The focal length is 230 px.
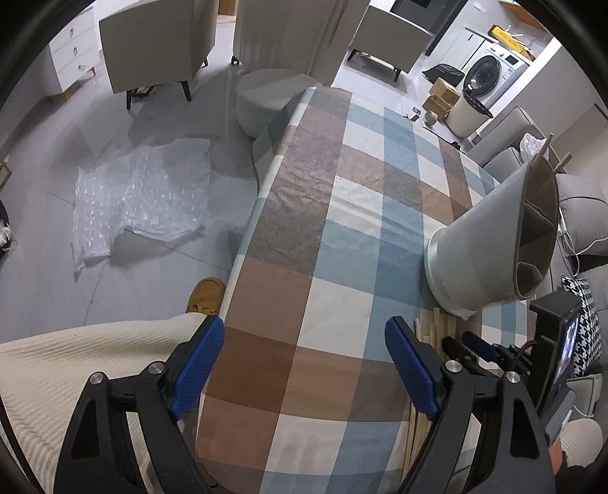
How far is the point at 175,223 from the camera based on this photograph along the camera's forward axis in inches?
20.53

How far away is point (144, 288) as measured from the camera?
47.0 cm

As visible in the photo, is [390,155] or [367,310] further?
[390,155]

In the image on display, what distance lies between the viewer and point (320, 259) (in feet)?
0.715

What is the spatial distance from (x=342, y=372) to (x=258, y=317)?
88 millimetres

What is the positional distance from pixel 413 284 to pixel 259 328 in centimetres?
16.7

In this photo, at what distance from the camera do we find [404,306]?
0.225m

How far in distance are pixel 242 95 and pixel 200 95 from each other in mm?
380

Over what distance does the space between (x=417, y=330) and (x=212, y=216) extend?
527mm

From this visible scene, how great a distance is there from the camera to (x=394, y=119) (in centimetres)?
34.2

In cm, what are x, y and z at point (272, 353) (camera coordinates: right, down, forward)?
(-2.5, 7.7, 18.0)

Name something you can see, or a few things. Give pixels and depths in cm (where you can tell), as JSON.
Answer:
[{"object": "holder", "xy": [490, 247], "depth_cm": 15.0}, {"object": "round stool", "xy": [274, 95], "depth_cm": 52.9}, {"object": "sofa", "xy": [581, 213]}]

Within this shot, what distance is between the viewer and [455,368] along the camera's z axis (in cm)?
6.6

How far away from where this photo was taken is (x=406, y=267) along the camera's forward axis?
0.241m

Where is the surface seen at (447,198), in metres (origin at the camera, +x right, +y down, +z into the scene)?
(0.223, -0.095, 0.306)

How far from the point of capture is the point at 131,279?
1.524 ft

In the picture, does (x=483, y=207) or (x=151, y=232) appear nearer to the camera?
(x=483, y=207)

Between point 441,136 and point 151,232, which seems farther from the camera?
point 441,136
